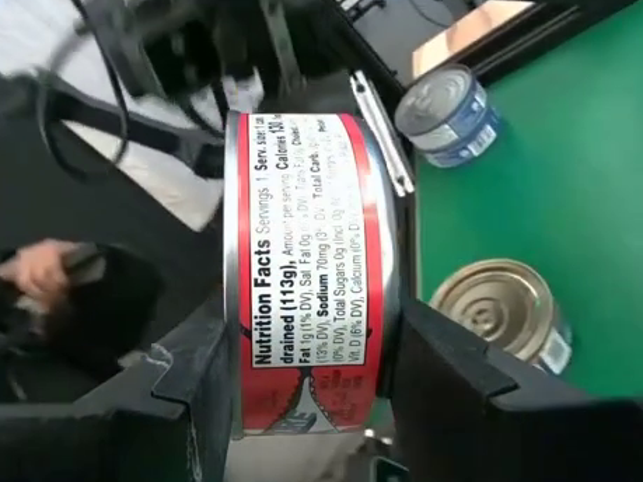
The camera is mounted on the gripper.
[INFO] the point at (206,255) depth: 241.3 cm
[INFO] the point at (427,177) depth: 50.9 cm
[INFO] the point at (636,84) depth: 39.5 cm
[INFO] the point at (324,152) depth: 9.4 cm
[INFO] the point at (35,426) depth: 3.3 cm
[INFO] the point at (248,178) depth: 8.7 cm
